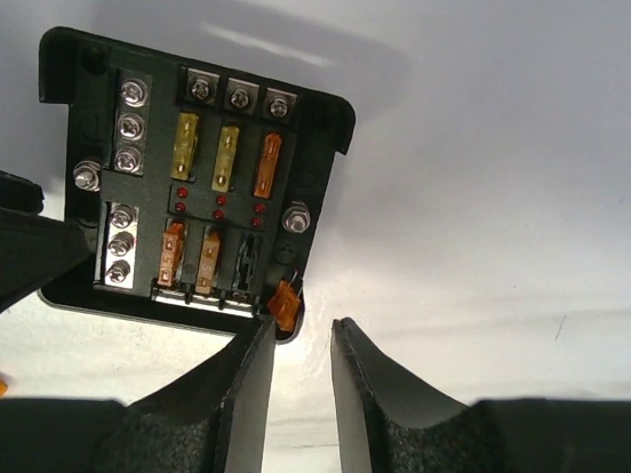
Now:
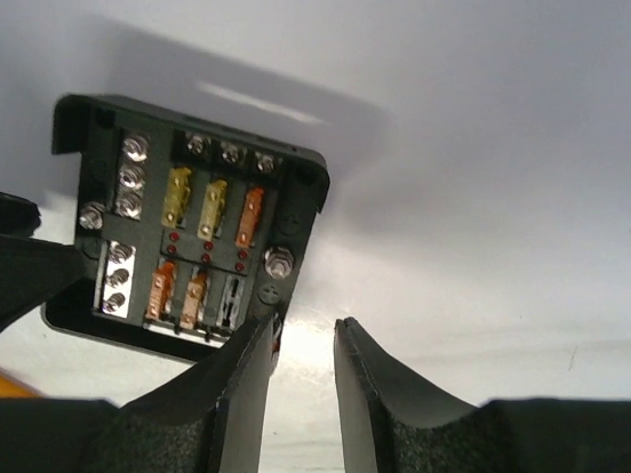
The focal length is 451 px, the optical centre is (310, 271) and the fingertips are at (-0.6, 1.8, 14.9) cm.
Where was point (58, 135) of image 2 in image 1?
[45, 78]
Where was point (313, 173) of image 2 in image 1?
[329, 116]
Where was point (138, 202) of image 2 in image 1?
[140, 156]
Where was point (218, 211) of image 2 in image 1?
[232, 160]
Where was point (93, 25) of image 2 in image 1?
out of view
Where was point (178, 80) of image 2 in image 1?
[179, 19]
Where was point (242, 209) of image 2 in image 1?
[260, 156]
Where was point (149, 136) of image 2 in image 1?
[149, 78]
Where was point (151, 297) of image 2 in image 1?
[162, 261]
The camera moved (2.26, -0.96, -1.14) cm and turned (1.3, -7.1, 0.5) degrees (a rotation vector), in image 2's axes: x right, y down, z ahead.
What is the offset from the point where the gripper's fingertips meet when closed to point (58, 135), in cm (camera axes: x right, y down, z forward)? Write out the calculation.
Match in image 1: (45, 78)
Lens distortion: small
Without the rotation = (45, 78) rotated by (-1.3, 7.1, -0.5) degrees = (116, 103)
Shift in x = 116 - 58 = 58 px
Pixels from centre = 116 - 310 = -194 px
Depth = (focal length * move right - pixels from centre * move ahead) / shift = (451 * 2.26 - (-194) * (-1.14)) / 58 = (1019.26 - 221.16) / 58 = 798.1 / 58 = 13.8 cm
Right of the camera = (x - centre x) * depth / focal length = (58 - 310) * 13.8 / 451 = -7.7 cm
Down from the camera = (y - centre y) * depth / focal length = (135 - 271) * 13.8 / 451 = -4.2 cm
Offset = (right, down, depth) - fingertips = (-7.7, -4.2, 13.8) - (-0.6, 1.8, 14.9) = (-7.1, -6.0, -1.1) cm
Between the fingers? no
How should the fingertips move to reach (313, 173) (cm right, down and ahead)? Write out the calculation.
Match in image 1: (329, 116)
Lens distortion: small
Without the rotation = (329, 116) rotated by (-1.3, 7.1, -0.5) degrees = (384, 125)
Shift in x = 384 - 313 = 71 px
Pixels from centre = 384 - 310 = 74 px
Depth = (focal length * move right - pixels from centre * move ahead) / shift = (451 * 2.26 - 74 * (-1.14)) / 71 = (1019.26 - (-84.36)) / 71 = 1103.62 / 71 = 15.5 cm
Right of the camera = (x - centre x) * depth / focal length = (313 - 310) * 15.5 / 451 = 0.1 cm
Down from the camera = (y - centre y) * depth / focal length = (173 - 271) * 15.5 / 451 = -3.4 cm
Offset = (right, down, depth) - fingertips = (0.1, -3.4, 15.5) - (-0.6, 1.8, 14.9) = (0.7, -5.2, 0.6) cm
Between the fingers? no
